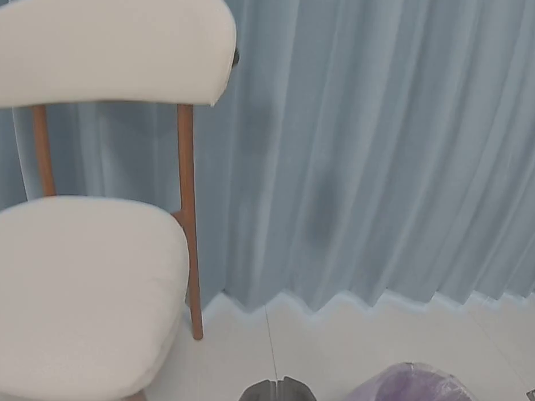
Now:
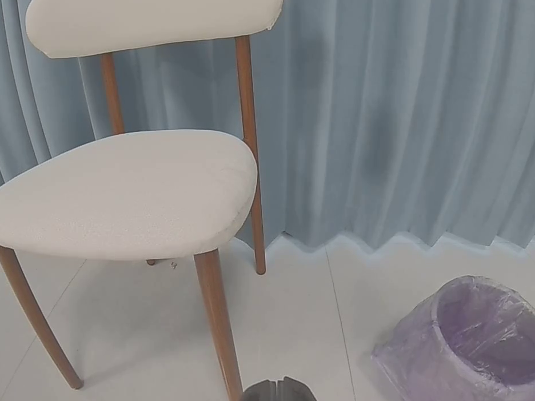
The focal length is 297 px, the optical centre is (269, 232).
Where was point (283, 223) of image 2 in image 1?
[223, 282]
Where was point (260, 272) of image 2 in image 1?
[197, 337]
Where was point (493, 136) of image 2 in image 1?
[438, 203]
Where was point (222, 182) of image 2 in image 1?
[147, 300]
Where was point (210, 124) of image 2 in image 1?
[148, 188]
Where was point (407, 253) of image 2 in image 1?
[347, 312]
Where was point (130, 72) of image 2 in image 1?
[66, 122]
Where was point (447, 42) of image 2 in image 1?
[401, 111]
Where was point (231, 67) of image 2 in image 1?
[173, 130]
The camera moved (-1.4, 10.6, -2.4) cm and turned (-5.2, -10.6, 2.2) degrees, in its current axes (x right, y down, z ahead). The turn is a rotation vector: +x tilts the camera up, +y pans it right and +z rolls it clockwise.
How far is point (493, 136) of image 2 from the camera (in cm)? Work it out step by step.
In image 1: (438, 203)
Lens distortion: too large to triangulate
Depth ~ 74.1 cm
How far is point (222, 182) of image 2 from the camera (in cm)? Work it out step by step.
In image 1: (147, 300)
Lens distortion: too large to triangulate
Depth ~ 34.3 cm
